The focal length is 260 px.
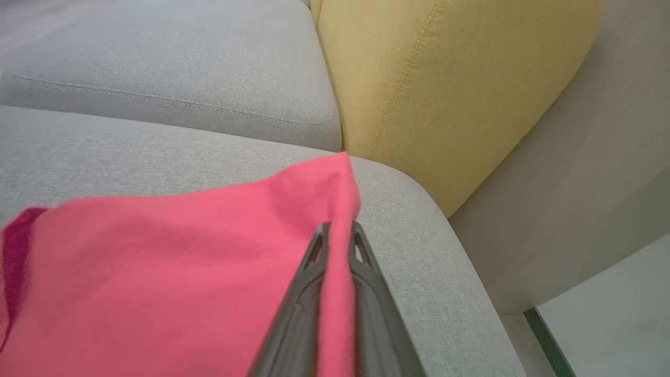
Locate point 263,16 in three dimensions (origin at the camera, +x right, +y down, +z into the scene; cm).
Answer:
(-20.6, -54.9, 72.0)

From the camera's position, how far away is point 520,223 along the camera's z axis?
490 millimetres

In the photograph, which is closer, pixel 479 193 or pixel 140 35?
pixel 140 35

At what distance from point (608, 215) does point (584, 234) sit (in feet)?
0.150

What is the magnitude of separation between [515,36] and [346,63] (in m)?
0.352

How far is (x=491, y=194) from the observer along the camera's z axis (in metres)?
0.550

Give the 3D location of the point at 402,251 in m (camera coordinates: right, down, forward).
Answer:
(0.068, 0.043, 0.261)

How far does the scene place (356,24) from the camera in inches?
22.12

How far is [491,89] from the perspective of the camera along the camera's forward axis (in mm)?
385

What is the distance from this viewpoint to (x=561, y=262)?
471 millimetres

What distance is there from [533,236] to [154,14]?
0.875 metres

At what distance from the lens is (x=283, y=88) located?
47.6 centimetres

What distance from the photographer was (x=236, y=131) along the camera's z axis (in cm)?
42.6

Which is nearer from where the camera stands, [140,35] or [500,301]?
[140,35]

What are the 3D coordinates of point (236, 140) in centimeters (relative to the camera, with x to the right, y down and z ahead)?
(-12.5, -8.8, 32.5)

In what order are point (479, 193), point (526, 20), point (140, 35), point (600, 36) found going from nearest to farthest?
point (526, 20)
point (600, 36)
point (140, 35)
point (479, 193)

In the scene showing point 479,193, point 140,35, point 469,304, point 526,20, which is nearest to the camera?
point 469,304

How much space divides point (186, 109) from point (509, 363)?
0.514 metres

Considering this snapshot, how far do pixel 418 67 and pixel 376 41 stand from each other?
4.84 inches

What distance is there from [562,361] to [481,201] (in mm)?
452

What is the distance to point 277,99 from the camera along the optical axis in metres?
0.453

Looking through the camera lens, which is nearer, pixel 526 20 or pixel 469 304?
pixel 469 304

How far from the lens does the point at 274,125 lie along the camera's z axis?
441 millimetres
